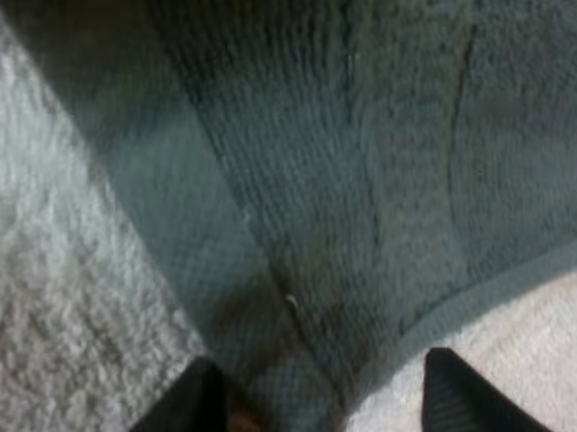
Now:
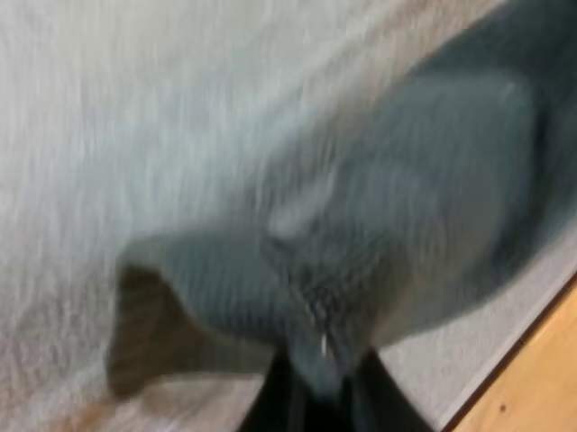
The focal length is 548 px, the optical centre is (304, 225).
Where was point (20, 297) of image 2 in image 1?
out of view
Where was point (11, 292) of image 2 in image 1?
out of view
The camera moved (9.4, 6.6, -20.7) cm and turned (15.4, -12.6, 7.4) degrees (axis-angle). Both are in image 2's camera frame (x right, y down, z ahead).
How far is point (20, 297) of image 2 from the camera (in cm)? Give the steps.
In image 1: out of view, so can't triangulate
Estimated depth ~ 28.2 cm
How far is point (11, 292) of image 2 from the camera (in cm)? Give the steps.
In image 1: out of view, so can't triangulate
Estimated depth ~ 28.1 cm
